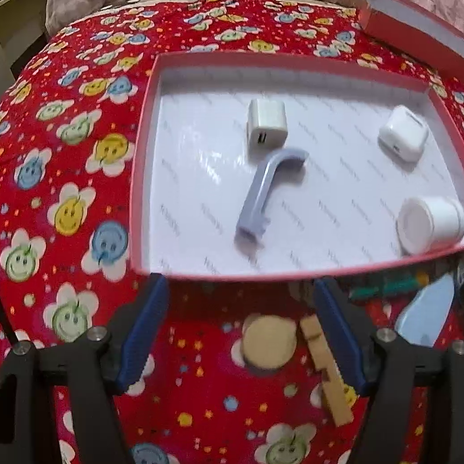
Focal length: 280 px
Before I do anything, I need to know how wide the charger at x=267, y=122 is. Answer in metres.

0.027 metres

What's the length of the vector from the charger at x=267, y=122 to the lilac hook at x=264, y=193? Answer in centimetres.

5.1 centimetres

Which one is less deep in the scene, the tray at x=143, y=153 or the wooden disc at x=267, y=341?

The wooden disc

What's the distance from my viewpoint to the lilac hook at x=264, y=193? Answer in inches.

6.5 inches

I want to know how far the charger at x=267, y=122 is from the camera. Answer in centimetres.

17.7 centimetres

